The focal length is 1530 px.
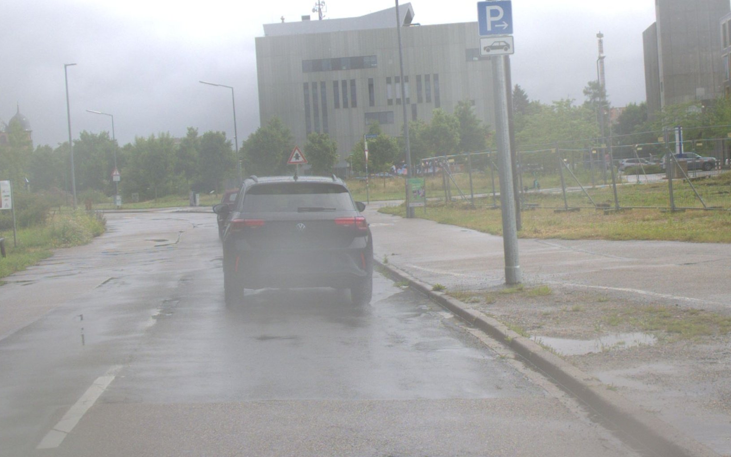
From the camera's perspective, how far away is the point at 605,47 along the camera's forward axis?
59.7ft

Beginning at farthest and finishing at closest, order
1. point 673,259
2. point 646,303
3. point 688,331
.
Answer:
point 673,259, point 646,303, point 688,331

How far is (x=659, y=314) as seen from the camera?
551 inches

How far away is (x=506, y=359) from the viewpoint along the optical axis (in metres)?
12.2

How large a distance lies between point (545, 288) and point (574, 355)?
18.6 feet

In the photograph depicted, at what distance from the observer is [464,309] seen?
1667 centimetres

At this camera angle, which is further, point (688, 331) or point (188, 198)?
point (188, 198)

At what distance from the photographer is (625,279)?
1803 centimetres

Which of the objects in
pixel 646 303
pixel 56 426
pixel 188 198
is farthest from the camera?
pixel 188 198

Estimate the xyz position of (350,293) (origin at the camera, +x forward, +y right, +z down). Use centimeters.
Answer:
(1726, -17, 73)

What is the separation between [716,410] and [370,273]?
8461 mm

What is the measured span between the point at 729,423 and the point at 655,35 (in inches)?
402

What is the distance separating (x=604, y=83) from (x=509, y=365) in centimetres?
729

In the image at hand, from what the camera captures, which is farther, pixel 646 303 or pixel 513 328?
pixel 646 303

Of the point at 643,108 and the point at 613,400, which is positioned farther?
the point at 643,108

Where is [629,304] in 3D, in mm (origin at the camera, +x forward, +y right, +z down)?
(15159, 2611, 748)

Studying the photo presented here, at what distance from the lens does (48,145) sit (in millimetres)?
77215

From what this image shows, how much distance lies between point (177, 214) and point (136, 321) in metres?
1.30

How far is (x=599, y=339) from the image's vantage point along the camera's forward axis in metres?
13.0

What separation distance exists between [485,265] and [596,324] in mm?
8568

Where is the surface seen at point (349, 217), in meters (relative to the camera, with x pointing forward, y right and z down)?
(17.15, -0.18, -0.13)

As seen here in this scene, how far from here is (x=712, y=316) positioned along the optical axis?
533 inches

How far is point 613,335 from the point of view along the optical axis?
13174 mm
